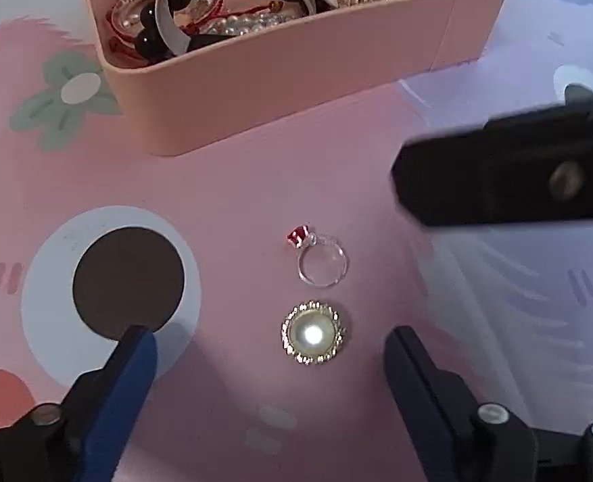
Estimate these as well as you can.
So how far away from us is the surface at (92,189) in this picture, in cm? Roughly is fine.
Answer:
Approximately 15 cm.
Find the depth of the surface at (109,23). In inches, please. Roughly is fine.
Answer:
About 7 in from the camera.
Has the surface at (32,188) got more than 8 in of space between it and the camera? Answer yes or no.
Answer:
No.
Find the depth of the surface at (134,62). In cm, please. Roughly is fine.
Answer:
Close to 16 cm.
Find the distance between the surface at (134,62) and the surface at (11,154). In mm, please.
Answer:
My estimate is 73 mm.
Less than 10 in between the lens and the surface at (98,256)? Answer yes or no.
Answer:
Yes.
